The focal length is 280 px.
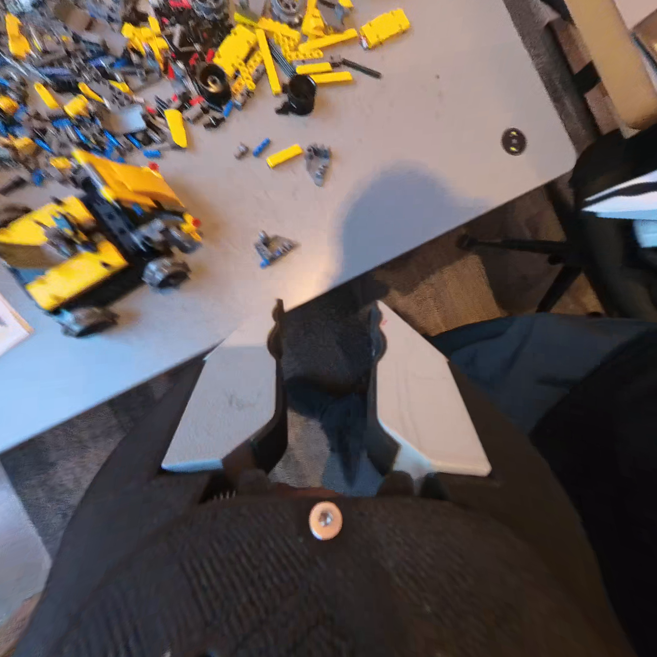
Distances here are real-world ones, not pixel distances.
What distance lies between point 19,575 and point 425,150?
1480 millimetres

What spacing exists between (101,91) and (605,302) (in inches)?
42.81

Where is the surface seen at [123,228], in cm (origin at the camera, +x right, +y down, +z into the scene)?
(-18.5, -9.0, 24.9)

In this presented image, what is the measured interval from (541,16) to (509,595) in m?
1.939

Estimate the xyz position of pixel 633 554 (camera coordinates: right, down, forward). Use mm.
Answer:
(182, 135, 164)

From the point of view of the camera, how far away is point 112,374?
269 millimetres

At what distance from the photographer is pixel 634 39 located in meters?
0.274

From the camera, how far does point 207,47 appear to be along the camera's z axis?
29.3 centimetres

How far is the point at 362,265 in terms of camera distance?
310 millimetres

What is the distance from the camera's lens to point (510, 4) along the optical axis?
3.720 ft

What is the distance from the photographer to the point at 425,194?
325 millimetres

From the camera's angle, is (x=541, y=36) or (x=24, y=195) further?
(x=541, y=36)

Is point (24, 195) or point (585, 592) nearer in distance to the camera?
point (585, 592)

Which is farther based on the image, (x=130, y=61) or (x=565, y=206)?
(x=565, y=206)

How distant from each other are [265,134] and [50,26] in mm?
218

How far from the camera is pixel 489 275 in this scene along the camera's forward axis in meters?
1.079

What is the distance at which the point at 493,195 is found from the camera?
0.336m

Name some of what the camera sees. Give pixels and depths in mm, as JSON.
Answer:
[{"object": "grey table", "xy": [409, 117], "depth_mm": 326}, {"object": "short yellow beam", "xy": [284, 155], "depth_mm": 296}]
